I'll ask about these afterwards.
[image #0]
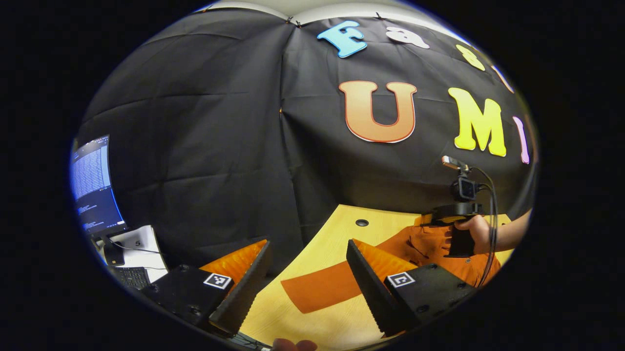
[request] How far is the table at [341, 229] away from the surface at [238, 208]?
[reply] 17 in
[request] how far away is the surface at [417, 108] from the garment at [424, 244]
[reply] 22 in
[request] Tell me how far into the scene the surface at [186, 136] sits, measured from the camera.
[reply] 17 in
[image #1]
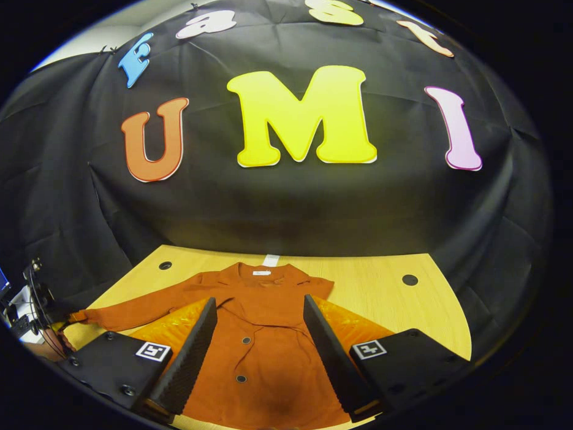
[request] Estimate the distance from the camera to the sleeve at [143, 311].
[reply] 15 in
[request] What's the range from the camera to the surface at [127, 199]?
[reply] 23 in
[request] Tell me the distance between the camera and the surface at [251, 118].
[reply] 18 in
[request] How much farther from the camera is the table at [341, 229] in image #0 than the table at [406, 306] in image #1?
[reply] 6 in
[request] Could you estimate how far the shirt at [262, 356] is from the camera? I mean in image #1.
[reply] 11 in
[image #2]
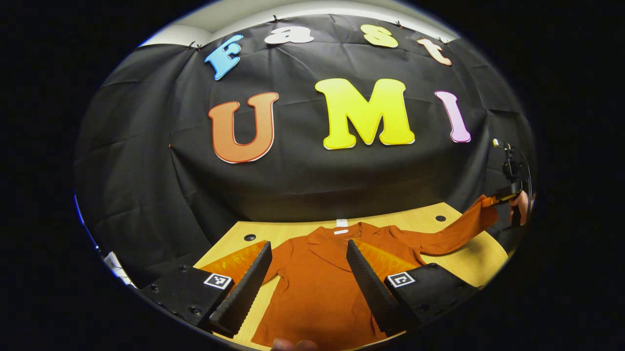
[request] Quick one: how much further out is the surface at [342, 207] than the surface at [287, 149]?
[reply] 3 in
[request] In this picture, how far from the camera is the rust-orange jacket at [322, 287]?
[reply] 12 in
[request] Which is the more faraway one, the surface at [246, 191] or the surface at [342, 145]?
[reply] The surface at [246, 191]
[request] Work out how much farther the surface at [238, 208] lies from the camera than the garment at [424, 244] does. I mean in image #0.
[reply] 10 in
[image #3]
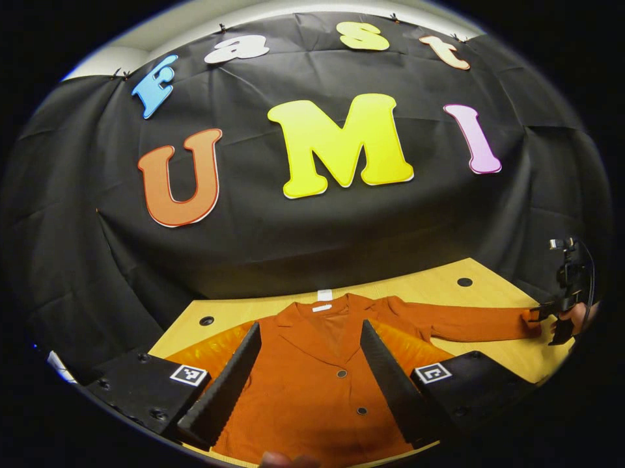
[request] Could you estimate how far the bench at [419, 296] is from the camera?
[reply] 20 in
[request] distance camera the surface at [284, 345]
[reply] 17 in
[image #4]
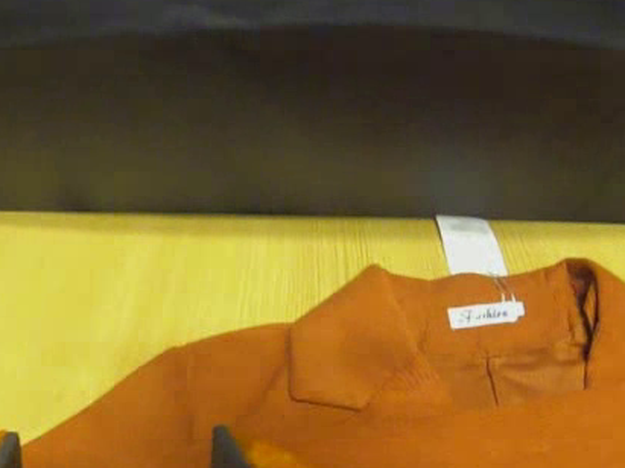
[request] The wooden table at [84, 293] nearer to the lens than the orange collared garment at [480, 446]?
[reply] No
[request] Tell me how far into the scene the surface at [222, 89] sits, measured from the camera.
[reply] 11 in
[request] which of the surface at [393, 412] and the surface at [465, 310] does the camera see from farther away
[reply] The surface at [465, 310]
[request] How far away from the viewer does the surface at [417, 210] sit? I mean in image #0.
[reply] 23 in
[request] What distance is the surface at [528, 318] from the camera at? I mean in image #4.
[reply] 12 in
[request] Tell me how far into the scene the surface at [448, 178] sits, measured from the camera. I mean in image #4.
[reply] 14 in
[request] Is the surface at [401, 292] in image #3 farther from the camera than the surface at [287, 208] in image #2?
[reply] No
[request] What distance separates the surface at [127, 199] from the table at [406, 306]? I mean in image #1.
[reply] 40 in
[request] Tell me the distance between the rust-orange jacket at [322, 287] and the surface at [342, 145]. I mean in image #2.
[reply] 20 in
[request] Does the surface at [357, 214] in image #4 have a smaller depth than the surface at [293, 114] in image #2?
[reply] Yes
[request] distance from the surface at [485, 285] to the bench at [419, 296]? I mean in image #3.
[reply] 9 in
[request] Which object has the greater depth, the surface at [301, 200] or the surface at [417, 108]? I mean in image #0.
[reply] The surface at [301, 200]
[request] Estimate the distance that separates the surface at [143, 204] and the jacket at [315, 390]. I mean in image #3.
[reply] 30 in
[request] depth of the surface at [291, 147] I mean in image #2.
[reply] 22 in
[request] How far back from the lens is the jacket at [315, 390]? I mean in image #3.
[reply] 10 in
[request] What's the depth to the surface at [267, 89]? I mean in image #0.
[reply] 23 in
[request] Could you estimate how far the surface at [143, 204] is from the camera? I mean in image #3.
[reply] 20 in
